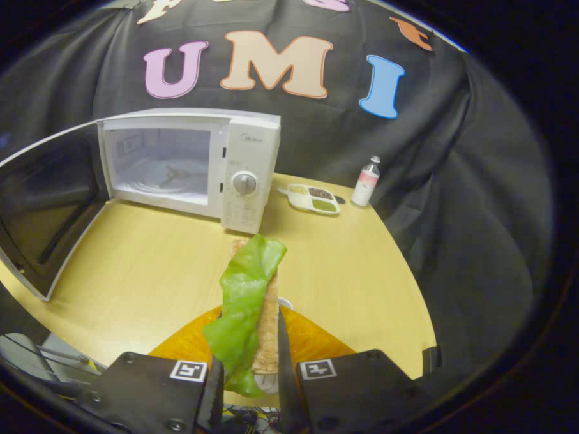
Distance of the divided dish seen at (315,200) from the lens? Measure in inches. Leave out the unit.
24.4
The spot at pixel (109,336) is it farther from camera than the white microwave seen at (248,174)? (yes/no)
no
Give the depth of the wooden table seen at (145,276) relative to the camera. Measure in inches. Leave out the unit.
10.3
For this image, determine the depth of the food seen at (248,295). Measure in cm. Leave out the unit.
11.0
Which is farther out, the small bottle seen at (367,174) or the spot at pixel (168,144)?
small bottle seen at (367,174)
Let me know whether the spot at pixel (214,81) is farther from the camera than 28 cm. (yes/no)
yes
